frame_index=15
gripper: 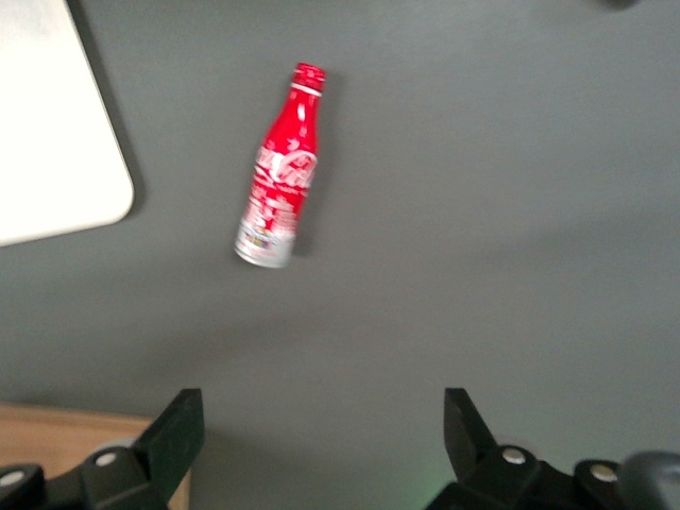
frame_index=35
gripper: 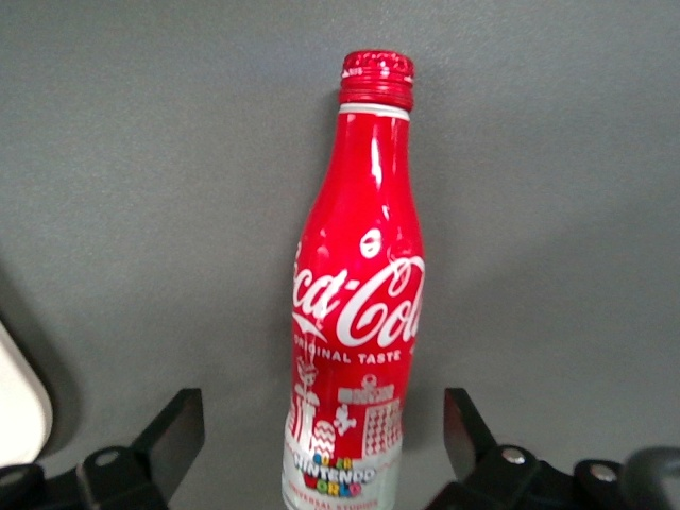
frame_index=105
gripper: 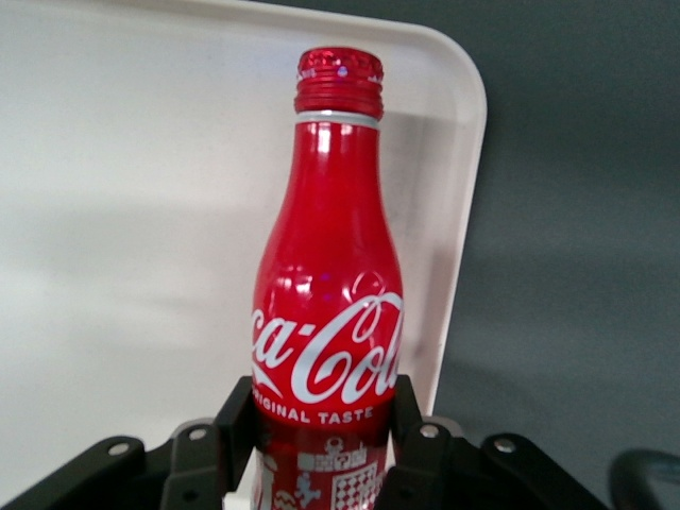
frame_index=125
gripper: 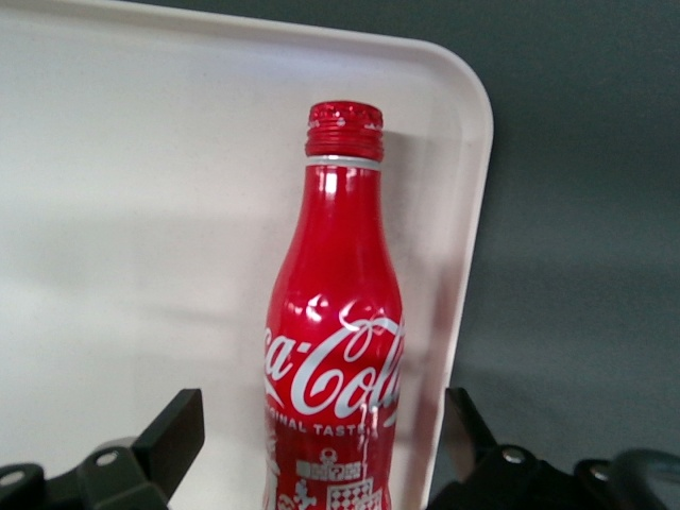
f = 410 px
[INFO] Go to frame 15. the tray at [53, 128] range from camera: 38.1 centimeters.
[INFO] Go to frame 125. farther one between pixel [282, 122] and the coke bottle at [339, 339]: Pixel [282, 122].
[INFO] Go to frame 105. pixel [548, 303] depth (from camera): 19.7 centimeters.
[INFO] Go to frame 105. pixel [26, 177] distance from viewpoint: 19.3 centimeters.
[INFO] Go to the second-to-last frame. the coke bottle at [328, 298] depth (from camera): 11.7 centimeters.
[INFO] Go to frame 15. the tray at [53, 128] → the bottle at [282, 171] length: 22.3 centimeters.
